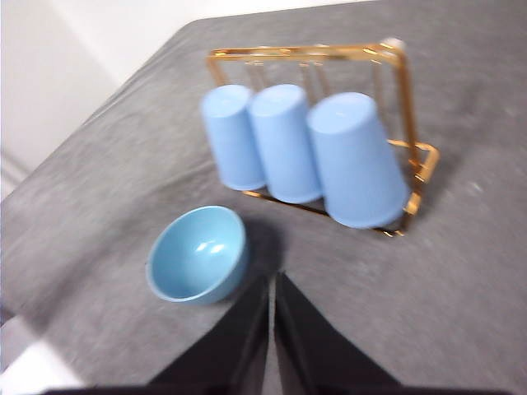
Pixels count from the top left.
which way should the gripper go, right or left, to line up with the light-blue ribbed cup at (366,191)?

Right

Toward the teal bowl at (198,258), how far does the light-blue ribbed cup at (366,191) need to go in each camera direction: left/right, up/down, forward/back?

Left by 6.8 inches, down by 3.2 inches, forward by 4.8 inches

